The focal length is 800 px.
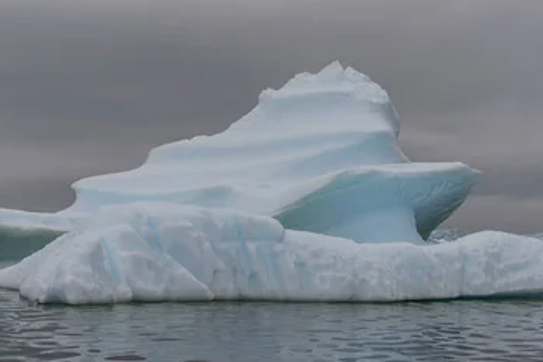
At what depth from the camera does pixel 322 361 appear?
29.5 ft

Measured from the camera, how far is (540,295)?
20674mm

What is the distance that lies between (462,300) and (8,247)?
14080 mm

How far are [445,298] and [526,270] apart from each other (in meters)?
2.20

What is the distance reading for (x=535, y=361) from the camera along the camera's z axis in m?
9.70

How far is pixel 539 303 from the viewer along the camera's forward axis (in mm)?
19462

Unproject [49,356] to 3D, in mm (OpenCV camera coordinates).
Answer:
(-2445, 1931, 8744)

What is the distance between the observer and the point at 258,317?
13923mm

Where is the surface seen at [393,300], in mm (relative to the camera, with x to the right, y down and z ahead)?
(2777, 2712, 18469)

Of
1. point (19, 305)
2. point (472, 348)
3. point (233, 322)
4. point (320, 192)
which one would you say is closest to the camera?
point (472, 348)

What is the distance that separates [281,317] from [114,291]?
3.72 m

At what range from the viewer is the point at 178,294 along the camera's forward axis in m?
16.7

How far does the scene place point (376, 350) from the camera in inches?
397

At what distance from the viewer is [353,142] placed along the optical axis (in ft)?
94.5

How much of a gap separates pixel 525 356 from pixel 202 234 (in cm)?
885

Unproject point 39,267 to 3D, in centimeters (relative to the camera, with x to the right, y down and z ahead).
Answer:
(-494, 185, 1688)

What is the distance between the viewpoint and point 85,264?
51.3ft

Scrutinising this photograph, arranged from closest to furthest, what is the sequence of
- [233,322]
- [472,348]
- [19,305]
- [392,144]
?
[472,348] → [233,322] → [19,305] → [392,144]

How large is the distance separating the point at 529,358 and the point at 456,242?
32.9 feet

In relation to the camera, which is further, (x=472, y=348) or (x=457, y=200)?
(x=457, y=200)

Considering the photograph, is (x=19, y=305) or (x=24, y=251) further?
(x=24, y=251)

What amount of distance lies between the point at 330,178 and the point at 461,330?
11797 mm

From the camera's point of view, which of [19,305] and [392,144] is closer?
[19,305]
